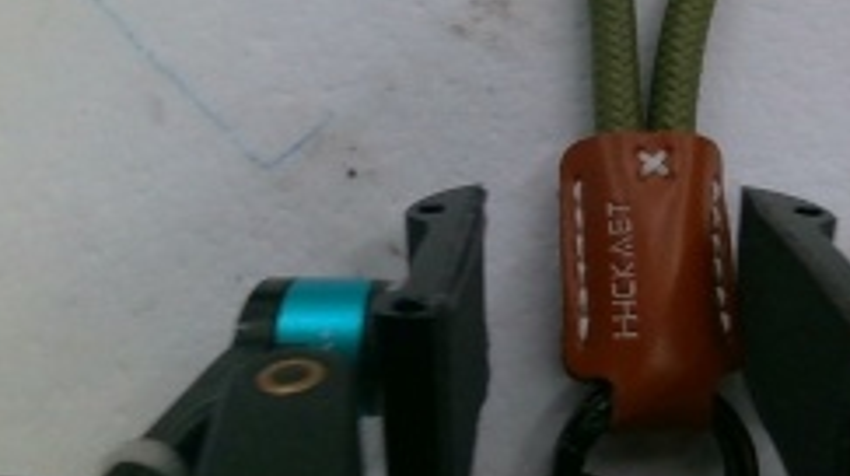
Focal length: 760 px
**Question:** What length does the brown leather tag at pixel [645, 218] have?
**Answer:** Around 3.8 cm.

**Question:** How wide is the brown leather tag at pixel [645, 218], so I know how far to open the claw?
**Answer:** Around 2.2 cm.

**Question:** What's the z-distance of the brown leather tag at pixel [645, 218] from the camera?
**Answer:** Around 10.0 cm.

